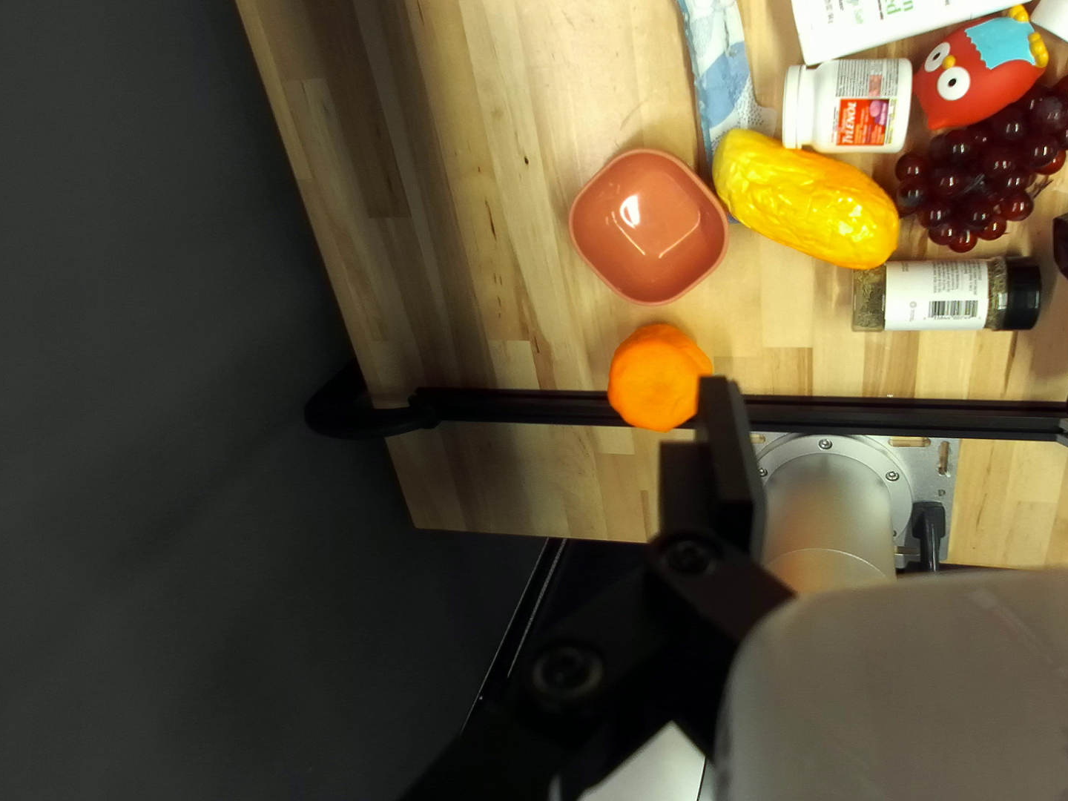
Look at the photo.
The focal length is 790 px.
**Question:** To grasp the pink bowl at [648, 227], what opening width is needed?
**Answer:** I'd say 9.3 cm.

